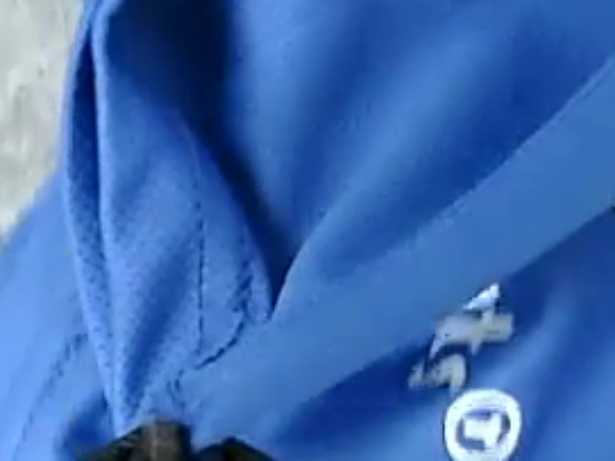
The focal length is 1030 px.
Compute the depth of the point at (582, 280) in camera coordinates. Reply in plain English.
The depth is 17.0 centimetres.
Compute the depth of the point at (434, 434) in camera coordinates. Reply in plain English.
The depth is 17.0 centimetres.
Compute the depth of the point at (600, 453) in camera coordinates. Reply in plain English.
The depth is 17.3 centimetres.
